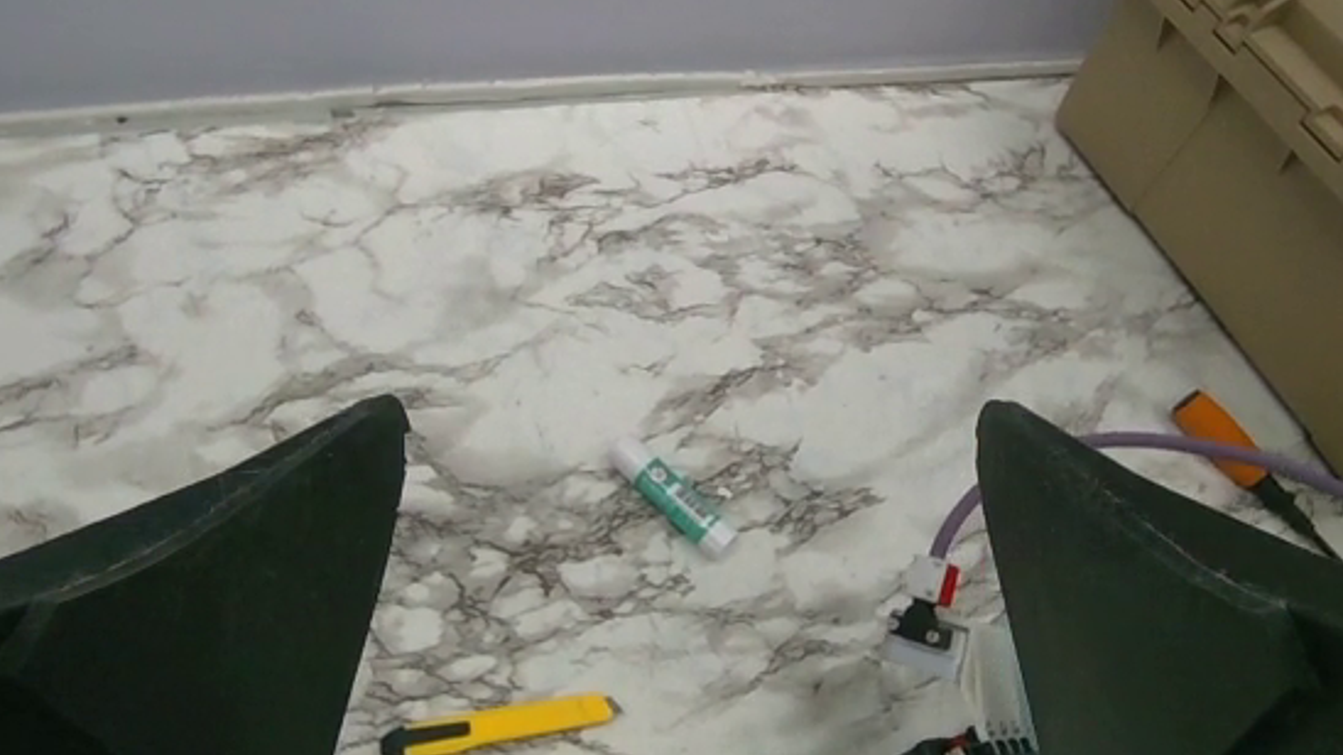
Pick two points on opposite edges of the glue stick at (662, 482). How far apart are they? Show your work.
True size ≈ 8.3 cm
Edges: (620, 440), (726, 546)
Size in pixels = √((726 - 620)² + (546 - 440)²) = 150 px
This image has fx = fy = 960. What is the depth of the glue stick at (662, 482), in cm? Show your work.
Distance = focal length × true size / size in pixels = 960 × 8.3 / 150 = 53.1 cm
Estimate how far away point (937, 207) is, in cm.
69.8
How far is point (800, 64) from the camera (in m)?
0.76
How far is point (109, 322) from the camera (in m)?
0.52
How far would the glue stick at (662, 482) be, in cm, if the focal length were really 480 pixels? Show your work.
Distance = focal length × true size / size in pixels = 480 × 8.3 / 150 = 26.6 cm
